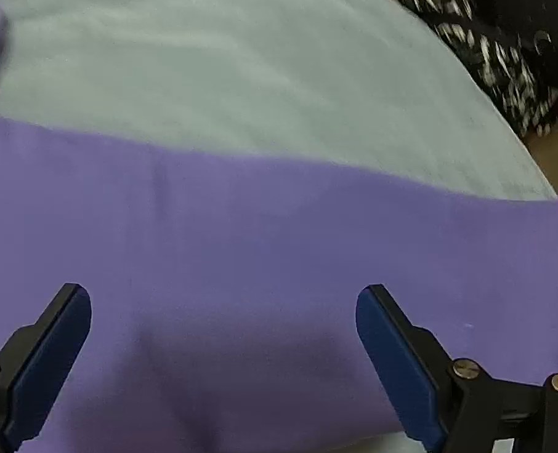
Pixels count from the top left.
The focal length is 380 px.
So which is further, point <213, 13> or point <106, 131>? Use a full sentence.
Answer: Comparing point <106, 131> and point <213, 13>, the more distant object is point <213, 13>.
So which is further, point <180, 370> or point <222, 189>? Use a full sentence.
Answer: Comparing point <222, 189> and point <180, 370>, the more distant object is point <222, 189>.
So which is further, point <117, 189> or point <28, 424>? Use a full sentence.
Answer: Comparing point <28, 424> and point <117, 189>, the more distant object is point <117, 189>.
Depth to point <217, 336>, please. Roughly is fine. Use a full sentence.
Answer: The camera is separated from point <217, 336> by 20 centimeters.
